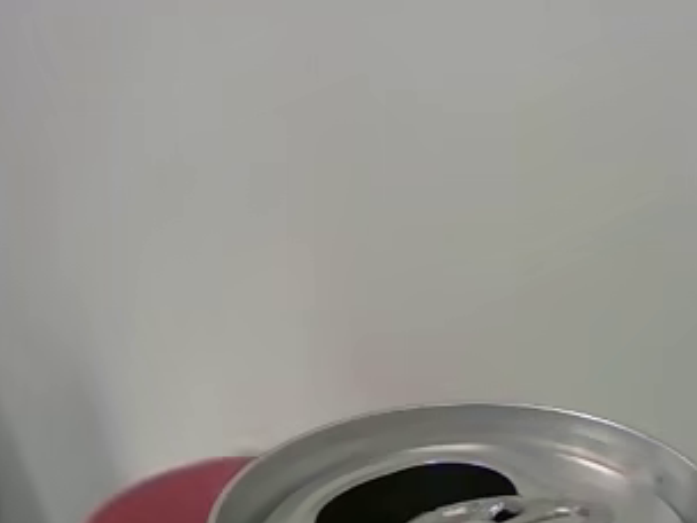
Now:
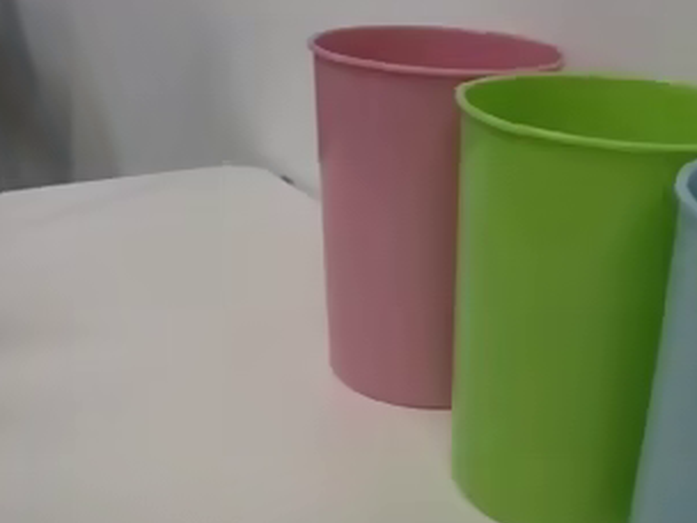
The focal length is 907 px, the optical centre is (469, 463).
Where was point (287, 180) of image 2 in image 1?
out of view
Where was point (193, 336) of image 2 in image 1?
out of view
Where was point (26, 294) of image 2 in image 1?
out of view
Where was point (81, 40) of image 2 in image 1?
out of view
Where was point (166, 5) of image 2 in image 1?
[44, 356]
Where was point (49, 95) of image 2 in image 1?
out of view
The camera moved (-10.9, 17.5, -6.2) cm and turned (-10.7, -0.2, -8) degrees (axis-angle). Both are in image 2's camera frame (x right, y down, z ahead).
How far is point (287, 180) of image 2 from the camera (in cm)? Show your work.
Match in image 1: out of view, so can't triangulate
Estimated depth ≈ 103.7 cm
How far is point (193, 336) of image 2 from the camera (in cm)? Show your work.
Match in image 1: out of view, so can't triangulate
Estimated depth ≈ 69.5 cm
